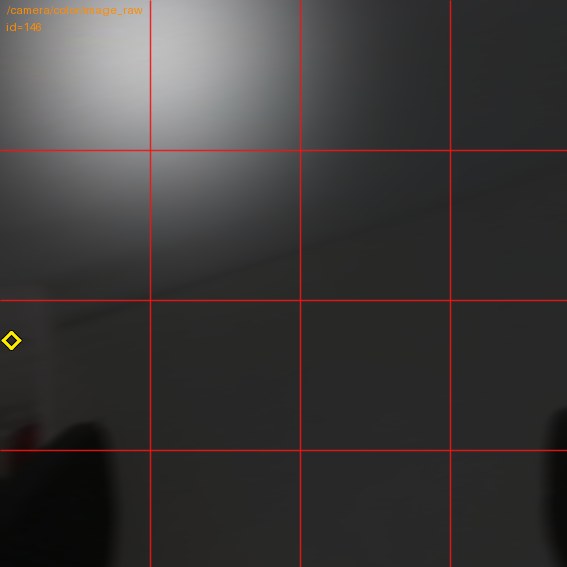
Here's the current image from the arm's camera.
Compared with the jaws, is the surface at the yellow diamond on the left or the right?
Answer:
The answer is left.
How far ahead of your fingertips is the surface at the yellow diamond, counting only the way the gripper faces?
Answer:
The surface at the yellow diamond is 32.9 cm ahead.
